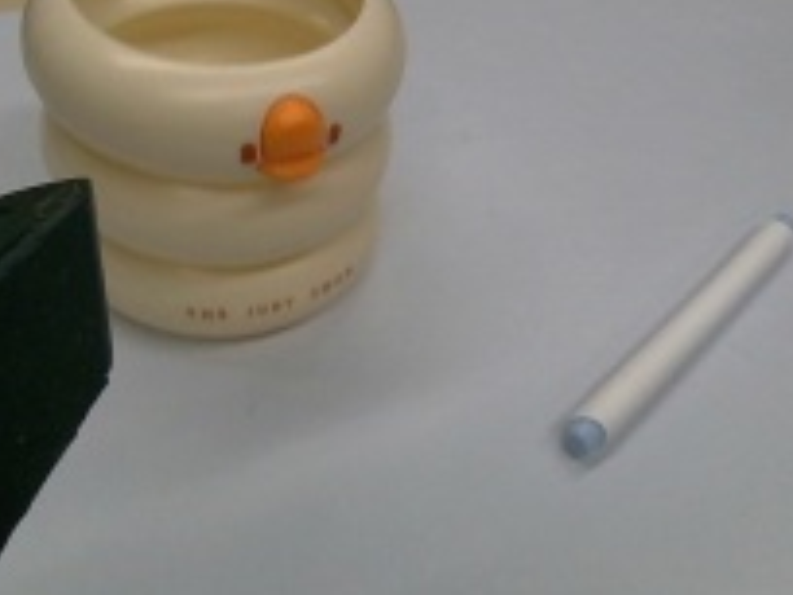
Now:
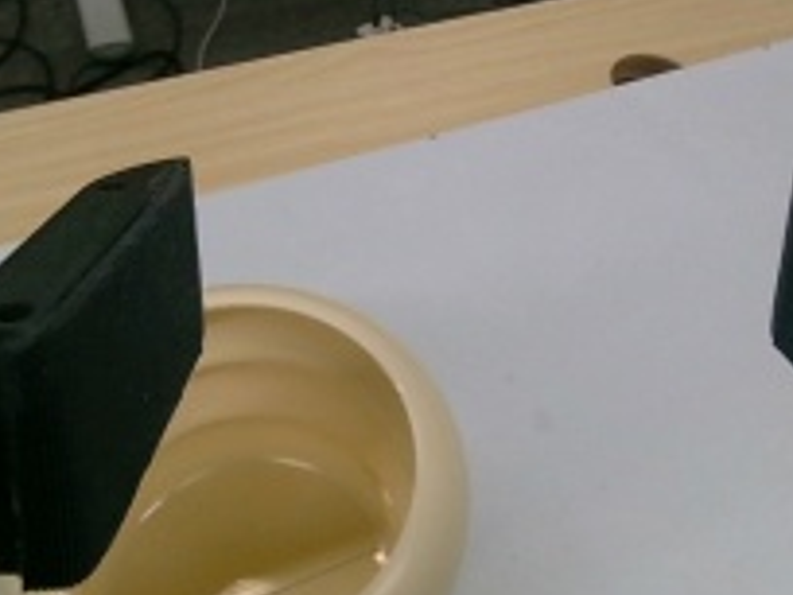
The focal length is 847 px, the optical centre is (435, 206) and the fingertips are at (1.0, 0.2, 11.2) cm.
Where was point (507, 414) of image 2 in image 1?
[432, 127]
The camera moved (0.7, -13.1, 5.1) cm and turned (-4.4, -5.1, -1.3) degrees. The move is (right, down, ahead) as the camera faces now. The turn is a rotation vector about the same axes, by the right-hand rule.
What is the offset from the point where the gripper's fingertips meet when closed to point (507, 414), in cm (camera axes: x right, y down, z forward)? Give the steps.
Same point in image 1: (432, 127)
Lens distortion: small
Corrected for the turn = (432, 127) rotated by (4.4, 5.1, 1.3) degrees = (511, 61)
Parallax in y = 61 − 414 = -353 px
Pixels from centre = 61 − 206 = -145 px
Depth = (focal length × move down − pixels from centre × move ahead) / parallax = (847 × (-13.1) − (-145) × 5.1) / (-353) = (-11095.7 − (-739.5)) / (-353) = -10356.2 / (-353) = 29.3 cm
Right of the camera = (x − centre x) × depth / focal length = (507 − 435) × 29.3 / 847 = 2.5 cm
Down from the camera = (y − centre y) × depth / focal length = (414 − 206) × 29.3 / 847 = 7.2 cm
Offset = (right, down, depth) − fingertips = (2.5, 7.2, 29.3) − (1.0, 0.2, 11.2) = (1.5, 7.0, 18.1) cm
Between the fingers? no
